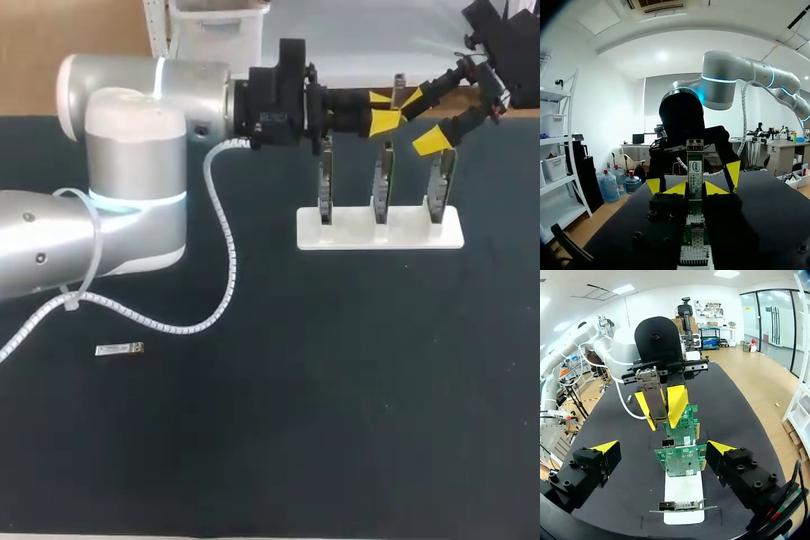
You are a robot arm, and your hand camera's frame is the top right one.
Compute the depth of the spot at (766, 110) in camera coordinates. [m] 2.42 m
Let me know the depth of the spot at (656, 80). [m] 3.15 m
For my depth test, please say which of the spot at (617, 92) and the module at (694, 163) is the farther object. The spot at (617, 92)
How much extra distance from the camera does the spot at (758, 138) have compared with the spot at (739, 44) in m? 0.43 m
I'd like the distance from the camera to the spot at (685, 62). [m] 2.39 m
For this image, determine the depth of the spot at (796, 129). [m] 1.68 m
